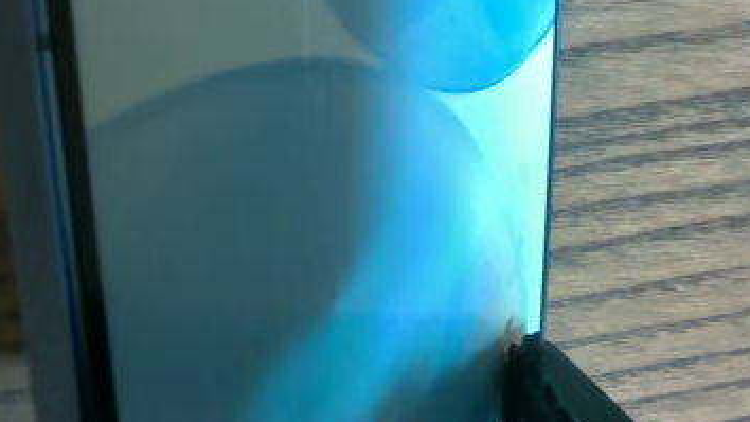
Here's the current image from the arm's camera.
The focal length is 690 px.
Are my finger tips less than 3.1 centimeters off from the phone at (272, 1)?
no

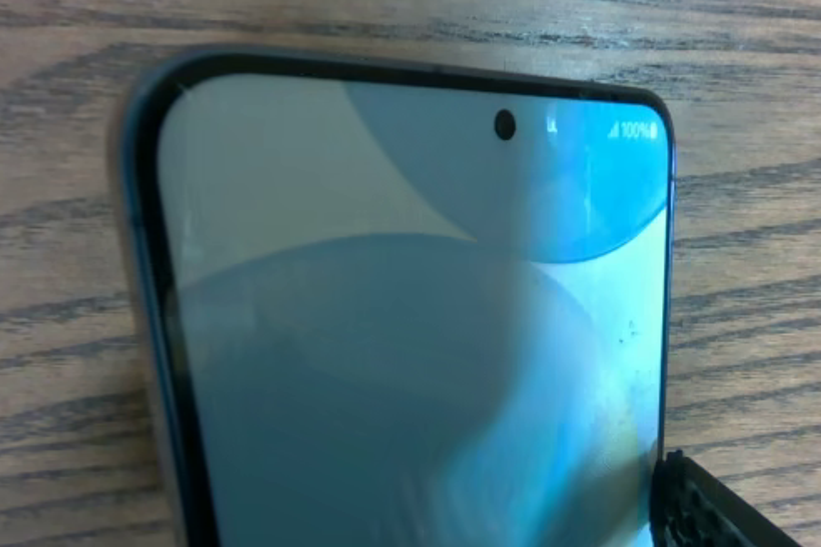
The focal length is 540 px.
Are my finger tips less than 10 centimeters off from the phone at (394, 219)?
yes

